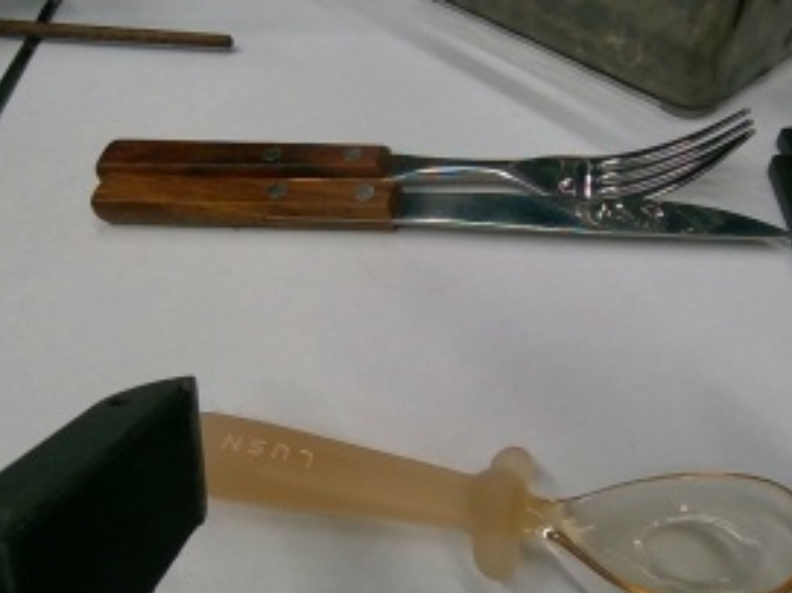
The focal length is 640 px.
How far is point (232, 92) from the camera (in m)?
0.24
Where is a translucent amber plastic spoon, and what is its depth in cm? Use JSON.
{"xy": [697, 538], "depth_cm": 12.4}
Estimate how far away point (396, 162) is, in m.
0.19
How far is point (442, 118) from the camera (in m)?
0.22
